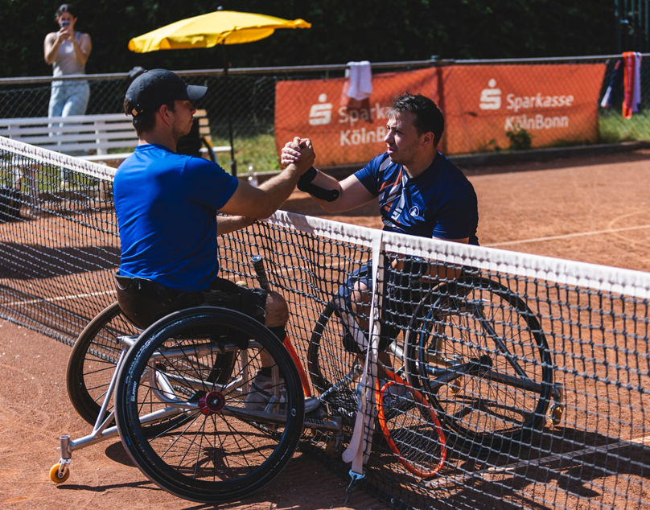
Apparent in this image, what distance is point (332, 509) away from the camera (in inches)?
138

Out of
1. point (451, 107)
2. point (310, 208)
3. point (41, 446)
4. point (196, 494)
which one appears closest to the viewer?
point (196, 494)

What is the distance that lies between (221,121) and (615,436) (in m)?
10.3

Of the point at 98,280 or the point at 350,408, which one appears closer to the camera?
the point at 350,408

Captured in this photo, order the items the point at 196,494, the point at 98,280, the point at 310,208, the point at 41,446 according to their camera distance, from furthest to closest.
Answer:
1. the point at 310,208
2. the point at 98,280
3. the point at 41,446
4. the point at 196,494

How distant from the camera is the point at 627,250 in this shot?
8188 mm

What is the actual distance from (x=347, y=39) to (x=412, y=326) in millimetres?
15857

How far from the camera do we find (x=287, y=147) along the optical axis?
4.16 metres

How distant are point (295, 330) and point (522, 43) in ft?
57.5

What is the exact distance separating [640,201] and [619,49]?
10.7 m

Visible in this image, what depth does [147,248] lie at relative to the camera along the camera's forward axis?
12.0 ft

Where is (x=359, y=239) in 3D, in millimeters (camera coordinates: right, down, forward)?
(154, -69, 3666)

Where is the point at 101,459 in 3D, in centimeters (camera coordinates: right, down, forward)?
(-109, 100, 406)

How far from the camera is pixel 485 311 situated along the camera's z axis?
4801 mm

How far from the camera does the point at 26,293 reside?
22.4ft

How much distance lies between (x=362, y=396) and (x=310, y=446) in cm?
58

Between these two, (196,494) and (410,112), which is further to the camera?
(410,112)

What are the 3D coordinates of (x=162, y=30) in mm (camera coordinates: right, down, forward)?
(-2259, -3133, 11633)

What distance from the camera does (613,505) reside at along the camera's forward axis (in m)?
3.49

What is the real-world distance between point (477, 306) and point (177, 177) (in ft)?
4.63

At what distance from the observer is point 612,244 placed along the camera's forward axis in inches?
333

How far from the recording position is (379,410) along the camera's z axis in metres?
3.66
